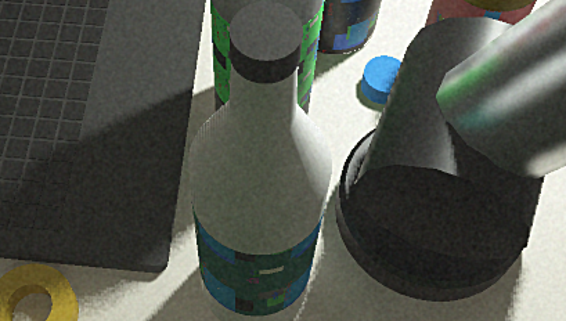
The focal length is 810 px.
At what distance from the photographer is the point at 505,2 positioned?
1.822ft

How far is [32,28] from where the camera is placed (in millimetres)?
673

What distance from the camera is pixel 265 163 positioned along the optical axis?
385 millimetres

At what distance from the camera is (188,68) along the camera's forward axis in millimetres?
663

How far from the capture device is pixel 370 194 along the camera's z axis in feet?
1.665

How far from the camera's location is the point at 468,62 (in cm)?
46.6

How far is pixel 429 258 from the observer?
572mm

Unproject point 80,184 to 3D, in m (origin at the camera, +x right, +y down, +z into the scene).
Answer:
(-0.154, 0.019, 0.609)

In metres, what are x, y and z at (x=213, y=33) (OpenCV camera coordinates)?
(-0.048, -0.087, 0.551)

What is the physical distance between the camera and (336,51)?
68.1 centimetres

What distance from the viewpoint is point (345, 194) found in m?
0.591
